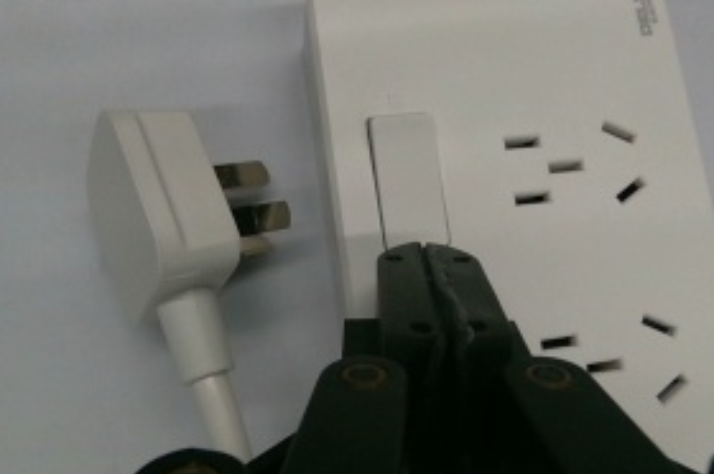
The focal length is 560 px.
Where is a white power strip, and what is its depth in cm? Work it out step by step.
Position in the image: (511, 151)
Edges: (338, 254), (708, 192)
Apparent size = sqrt((708 - 338)^2 + (254 - 192)^2) = 375 px
Actual size ≈ 8.5 cm
Depth = focal length * actual size / apparent size = 560 * 8.5 / 375 = 12.7 cm
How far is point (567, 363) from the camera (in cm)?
7.7
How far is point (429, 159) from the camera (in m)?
0.118
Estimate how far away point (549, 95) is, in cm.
12.4
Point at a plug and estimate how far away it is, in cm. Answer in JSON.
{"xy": [177, 238], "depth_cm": 9.7}
